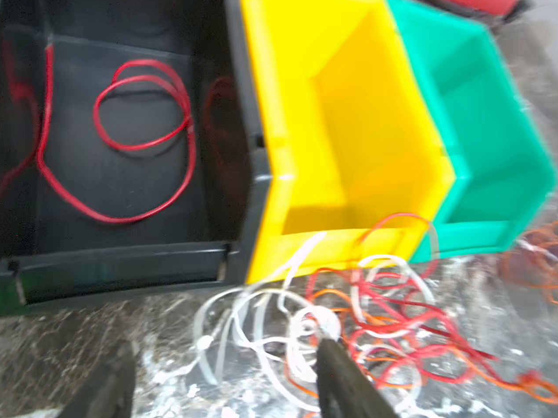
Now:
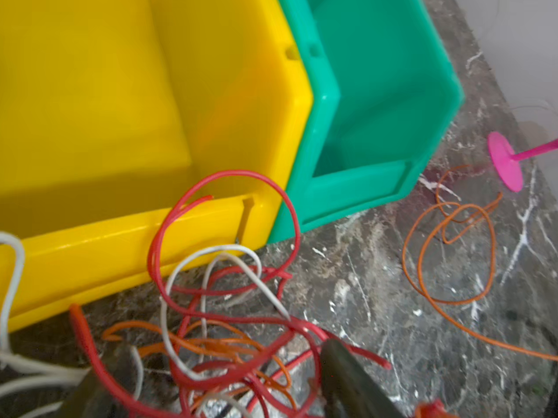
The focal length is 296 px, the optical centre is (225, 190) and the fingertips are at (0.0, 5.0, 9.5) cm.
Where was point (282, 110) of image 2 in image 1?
[434, 183]
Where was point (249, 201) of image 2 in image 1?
[403, 232]
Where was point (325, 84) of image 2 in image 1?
[462, 170]
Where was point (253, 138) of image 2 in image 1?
[406, 195]
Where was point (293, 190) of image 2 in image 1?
[432, 230]
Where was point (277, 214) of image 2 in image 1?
[417, 244]
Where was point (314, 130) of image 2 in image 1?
[452, 195]
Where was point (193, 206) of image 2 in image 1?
[373, 231]
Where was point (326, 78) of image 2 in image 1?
[463, 166]
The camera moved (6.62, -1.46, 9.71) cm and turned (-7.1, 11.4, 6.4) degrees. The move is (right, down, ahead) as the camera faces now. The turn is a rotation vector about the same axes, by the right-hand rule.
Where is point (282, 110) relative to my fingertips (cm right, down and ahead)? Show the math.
Match in image 1: (434, 183)
Lens distortion: small
With the camera's turn undone = (434, 183) rotated by (7.1, -11.4, -6.4) degrees = (354, 131)
Parallax in x = 354 - 282 = 72 px
Pixels from centre = 354 - 225 = 129 px
Depth = (focal length * move right - pixels from centre * move ahead) / parallax = (296 * 6.62 - 129 * 9.71) / 72 = (1959.52 - 1252.59) / 72 = 706.93 / 72 = 9.8 cm
Right of the camera ~ 1.9 cm
Down from the camera ~ -2.5 cm
Offset = (right, down, depth) - fingertips = (1.9, -2.5, 9.8) - (0.0, 5.0, 9.5) = (1.9, -7.5, 0.3) cm
Between the fingers? no
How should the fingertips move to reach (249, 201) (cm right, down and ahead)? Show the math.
Match in image 1: (403, 232)
Lens distortion: small
With the camera's turn undone = (403, 232) rotated by (7.1, -11.4, -6.4) degrees = (331, 178)
Parallax in x = 331 - 249 = 82 px
Pixels from centre = 331 - 225 = 106 px
Depth = (focal length * move right - pixels from centre * move ahead) / parallax = (296 * 6.62 - 106 * 9.71) / 82 = (1959.52 - 1029.26) / 82 = 930.26 / 82 = 11.3 cm
Right of the camera = (x - centre x) * depth / focal length = (249 - 225) * 11.3 / 296 = 0.9 cm
Down from the camera = (y - centre y) * depth / focal length = (201 - 190) * 11.3 / 296 = 0.4 cm
Offset = (right, down, depth) - fingertips = (0.9, 0.4, 11.3) - (0.0, 5.0, 9.5) = (0.9, -4.6, 1.8) cm
Between the fingers? no
